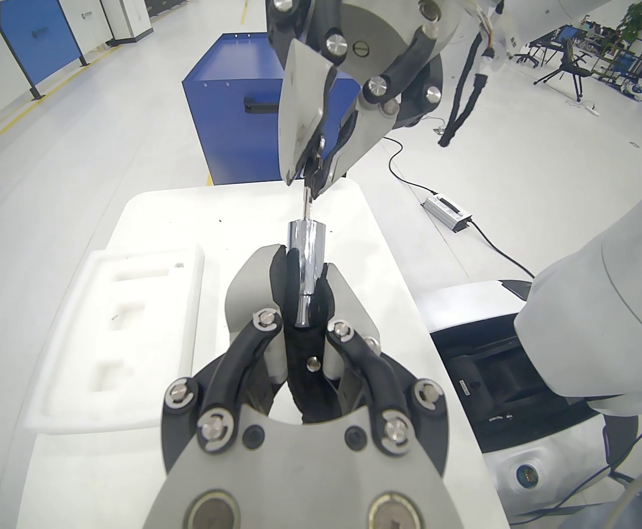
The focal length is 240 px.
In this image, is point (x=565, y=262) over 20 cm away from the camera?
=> Yes.
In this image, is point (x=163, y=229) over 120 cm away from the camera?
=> No.
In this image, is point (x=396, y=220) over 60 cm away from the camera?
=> Yes.
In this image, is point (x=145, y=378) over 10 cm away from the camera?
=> Yes.
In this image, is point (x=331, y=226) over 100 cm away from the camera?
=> No.
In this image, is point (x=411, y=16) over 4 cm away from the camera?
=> Yes.
